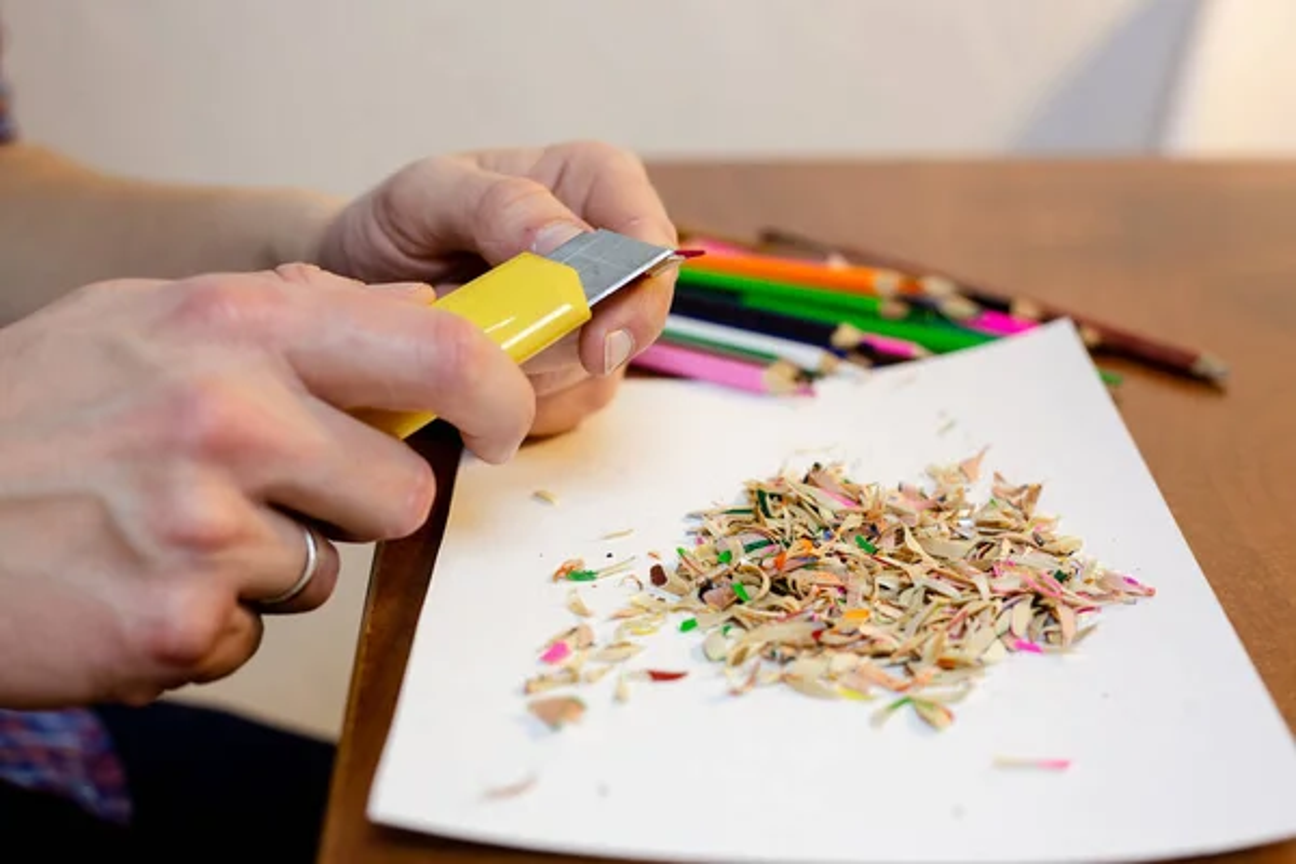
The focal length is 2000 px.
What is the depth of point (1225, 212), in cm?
78.1
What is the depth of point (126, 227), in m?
0.706
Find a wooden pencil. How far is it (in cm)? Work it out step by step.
Position in the image: (1024, 309)
Endpoints: (761, 232), (1227, 374)
Apparent size = √((1227 − 761)² + (374 − 232)²) = 487 px
True size ≈ 16.2 cm
Distance = focal length × true size / apparent size = 2000 × 16.2 / 487 = 66.5 cm
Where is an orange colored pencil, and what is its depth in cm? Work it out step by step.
Position in the image: (811, 273)
Endpoints: (685, 262), (921, 286)
Apparent size = √((921 − 685)² + (286 − 262)²) = 237 px
True size ≈ 8.2 cm
Distance = focal length × true size / apparent size = 2000 × 8.2 / 237 = 69.2 cm
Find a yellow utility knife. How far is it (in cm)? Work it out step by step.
Position in the image: (541, 299)
Endpoints: (355, 415), (644, 243)
Apparent size = √((644 − 355)² + (415 − 243)²) = 336 px
True size ≈ 9.1 cm
Distance = focal length × true size / apparent size = 2000 × 9.1 / 336 = 54.2 cm
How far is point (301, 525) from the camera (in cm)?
52.3
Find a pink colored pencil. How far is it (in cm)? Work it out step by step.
Position in the image: (720, 370)
Endpoints: (636, 357), (813, 389)
Apparent size = √((813 − 636)² + (389 − 357)²) = 180 px
True size ≈ 5.8 cm
Distance = focal length × true size / apparent size = 2000 × 5.8 / 180 = 64.4 cm
